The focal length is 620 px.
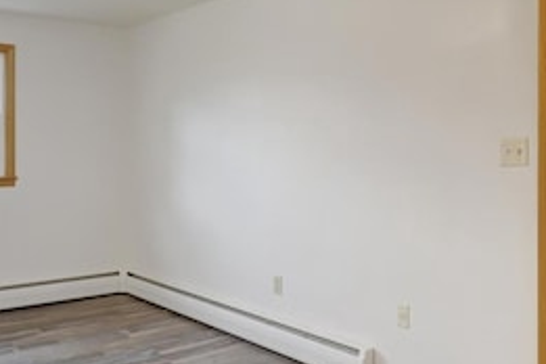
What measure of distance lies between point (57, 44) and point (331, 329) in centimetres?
319

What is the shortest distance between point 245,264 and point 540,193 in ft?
6.97

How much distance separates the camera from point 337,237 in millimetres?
3672

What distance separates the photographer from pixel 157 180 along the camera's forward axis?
5168mm

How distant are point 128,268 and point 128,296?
250 mm

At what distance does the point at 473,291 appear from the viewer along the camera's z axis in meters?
3.04

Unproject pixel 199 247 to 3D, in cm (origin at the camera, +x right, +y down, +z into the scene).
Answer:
(-58, 50, 476)

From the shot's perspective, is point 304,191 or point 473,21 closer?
point 473,21

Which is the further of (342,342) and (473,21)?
(342,342)

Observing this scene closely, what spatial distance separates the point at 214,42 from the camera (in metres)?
4.51

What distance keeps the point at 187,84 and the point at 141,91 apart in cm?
71

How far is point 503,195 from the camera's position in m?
2.90

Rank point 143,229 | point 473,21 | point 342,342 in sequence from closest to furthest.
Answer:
1. point 473,21
2. point 342,342
3. point 143,229

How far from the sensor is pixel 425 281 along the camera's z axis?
3.23m

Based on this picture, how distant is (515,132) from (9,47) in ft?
12.3

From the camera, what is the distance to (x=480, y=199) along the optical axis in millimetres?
2983

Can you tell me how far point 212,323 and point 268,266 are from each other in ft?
2.21

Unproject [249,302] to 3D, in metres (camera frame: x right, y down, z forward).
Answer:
(-0.18, 0.81, 4.31)

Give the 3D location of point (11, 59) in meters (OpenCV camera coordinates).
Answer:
(-2.11, -0.98, 4.74)

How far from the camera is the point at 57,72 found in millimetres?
5030

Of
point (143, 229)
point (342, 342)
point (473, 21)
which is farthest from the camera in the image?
point (143, 229)

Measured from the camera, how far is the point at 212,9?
4506mm
